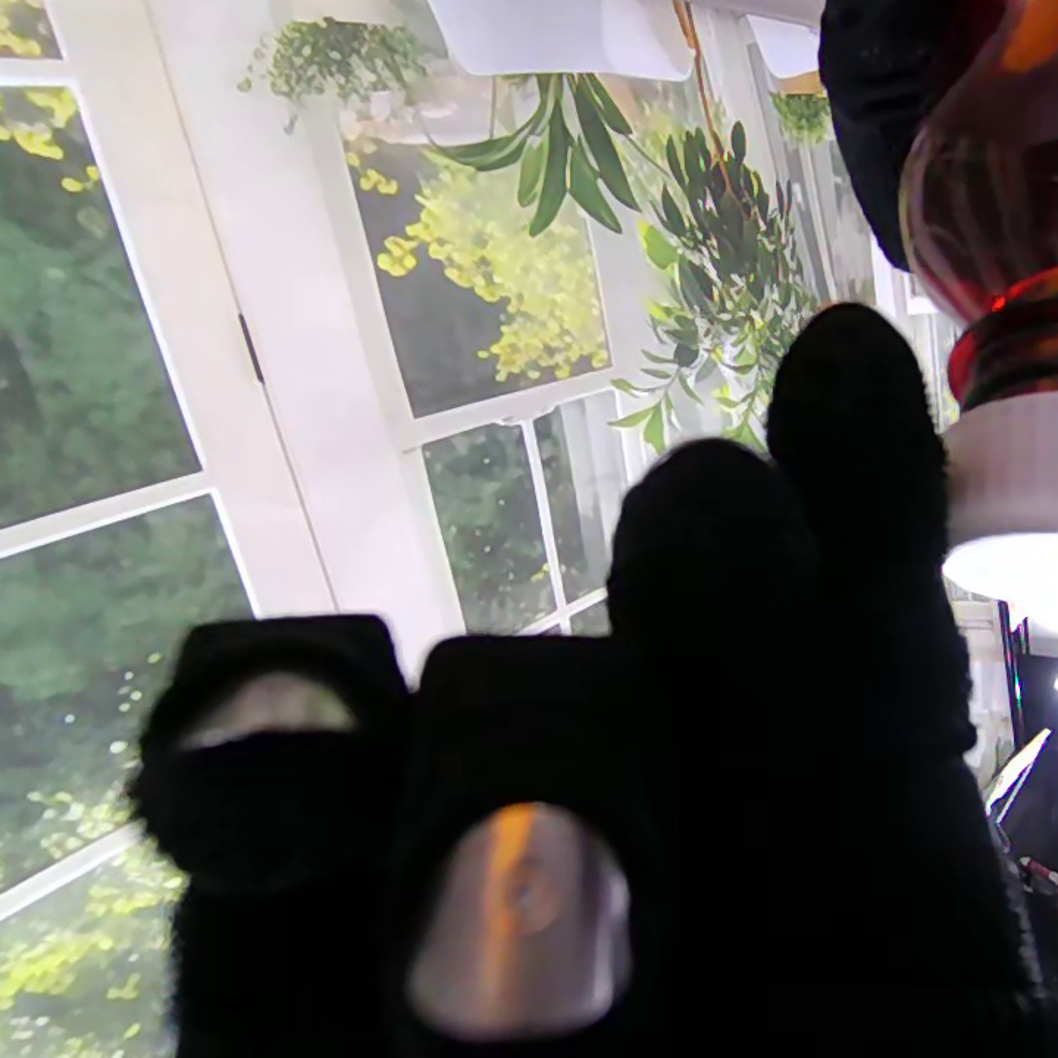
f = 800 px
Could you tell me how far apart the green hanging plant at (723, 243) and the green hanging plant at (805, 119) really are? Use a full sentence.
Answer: The Euclidean distance from the green hanging plant at (723, 243) to the green hanging plant at (805, 119) measures 31.4 centimeters.
